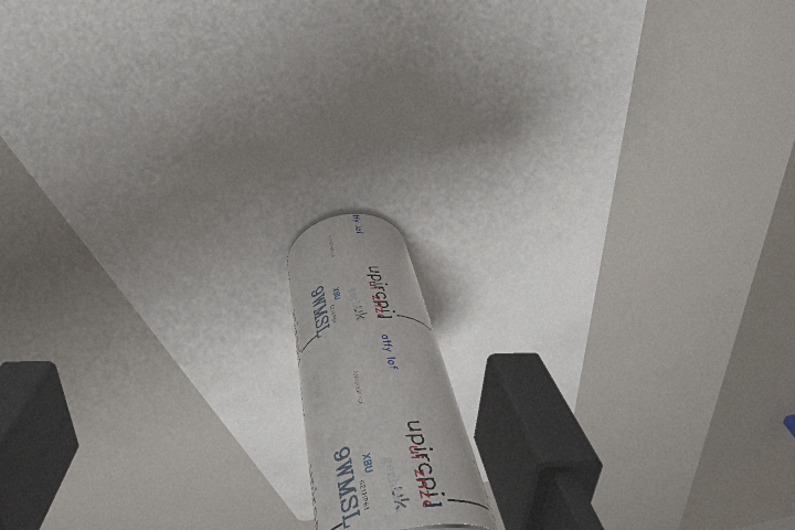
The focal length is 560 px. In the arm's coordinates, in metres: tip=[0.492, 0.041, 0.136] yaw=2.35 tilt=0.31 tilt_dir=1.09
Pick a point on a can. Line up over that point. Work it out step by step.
Can: pixel (377, 388)
Where the gripper would land: (254, 82)
Offset right in the image ≈ 0.031 m
Offset up in the image ≈ -0.057 m
Image right, in the arm's axes = (cos(yaw), sin(yaw)) = (cos(2.35), sin(2.35)) = (-0.703, 0.711)
Image up, in the arm's axes = (-sin(yaw), cos(yaw)) = (-0.711, -0.703)
Move = offset right × image right + offset up × image up = 0.031 × (-0.703, 0.711) + (-0.057) × (-0.711, -0.703) = (0.019, 0.062) m
Target = tip + move = (0.492, 0.041) + (0.019, 0.062) = (0.511, 0.103) m
Distance to move = √(0.019² + 0.062²) = 0.065 m
Lined up before the move (within 0.02 m)? 0.065 ≥ 0.02, so no
